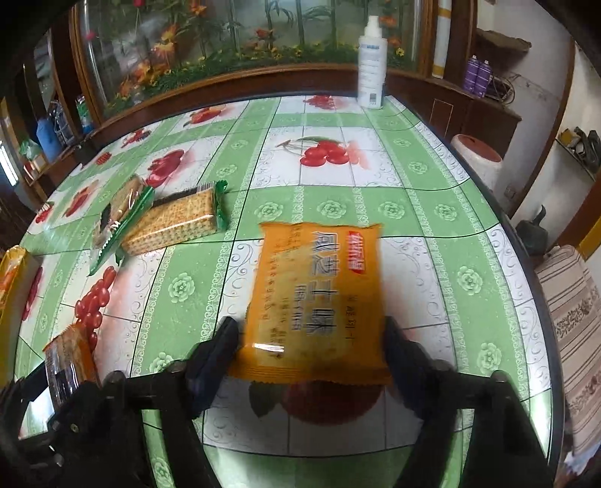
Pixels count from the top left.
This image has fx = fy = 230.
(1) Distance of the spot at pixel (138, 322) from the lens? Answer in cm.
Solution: It's about 12.4cm away.
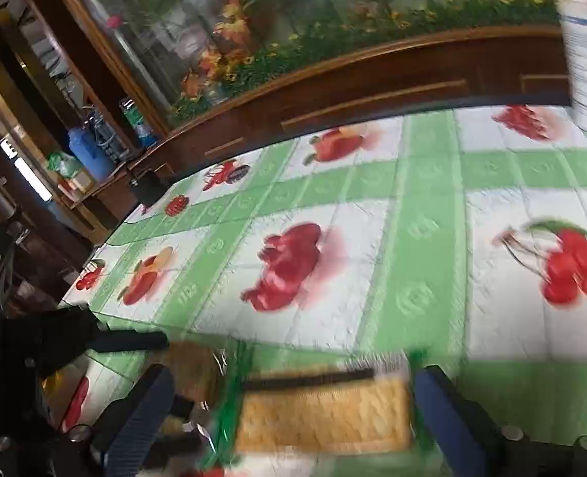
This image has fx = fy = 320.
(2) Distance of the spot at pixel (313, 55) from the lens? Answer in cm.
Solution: It's about 95.9cm away.
